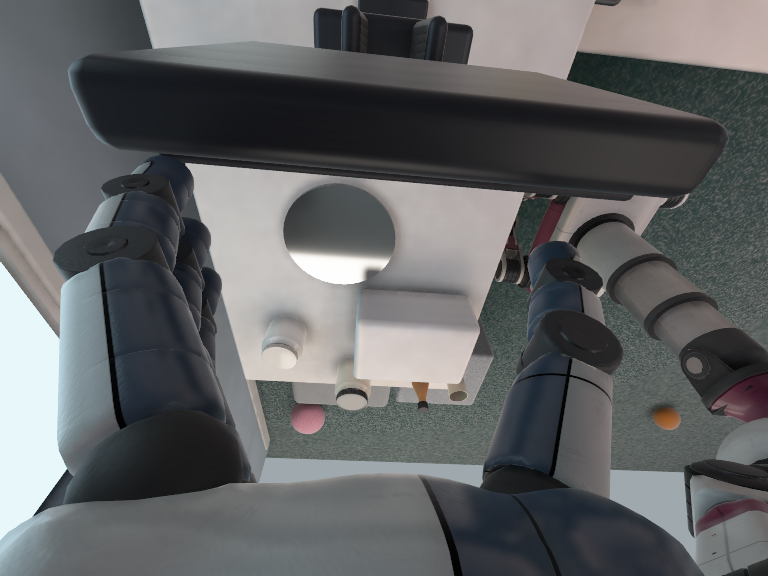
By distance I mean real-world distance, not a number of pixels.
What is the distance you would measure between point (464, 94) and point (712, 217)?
218.0cm

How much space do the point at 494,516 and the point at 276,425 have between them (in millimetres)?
3094

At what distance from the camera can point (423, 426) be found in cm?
278.0

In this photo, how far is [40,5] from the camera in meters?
0.727

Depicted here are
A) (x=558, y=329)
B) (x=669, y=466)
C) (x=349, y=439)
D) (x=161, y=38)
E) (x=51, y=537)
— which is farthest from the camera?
(x=669, y=466)

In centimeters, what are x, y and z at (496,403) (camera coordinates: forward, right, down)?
(257.3, 89.2, 91.5)

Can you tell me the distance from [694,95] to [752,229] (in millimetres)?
868

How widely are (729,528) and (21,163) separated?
1.286 meters

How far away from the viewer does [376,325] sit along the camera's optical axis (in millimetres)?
756

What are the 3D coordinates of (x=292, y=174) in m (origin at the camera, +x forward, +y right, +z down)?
(0.676, -0.191, -0.236)

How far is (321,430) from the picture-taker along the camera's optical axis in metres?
2.811

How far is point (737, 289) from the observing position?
1.874m

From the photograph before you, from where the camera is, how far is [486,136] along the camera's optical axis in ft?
0.397

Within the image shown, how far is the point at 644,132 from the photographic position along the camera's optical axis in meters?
0.122

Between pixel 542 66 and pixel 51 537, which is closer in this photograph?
pixel 51 537

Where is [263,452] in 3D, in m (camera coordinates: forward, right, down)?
(2.773, -1.029, 1.405)

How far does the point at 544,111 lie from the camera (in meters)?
0.119

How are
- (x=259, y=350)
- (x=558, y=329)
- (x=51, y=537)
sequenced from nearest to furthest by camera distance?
(x=51, y=537) → (x=558, y=329) → (x=259, y=350)

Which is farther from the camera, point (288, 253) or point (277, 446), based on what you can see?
point (277, 446)

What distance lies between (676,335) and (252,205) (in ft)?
3.163

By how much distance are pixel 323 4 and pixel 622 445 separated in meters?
3.894

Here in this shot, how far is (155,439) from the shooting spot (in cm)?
3.9

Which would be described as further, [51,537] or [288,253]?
[288,253]
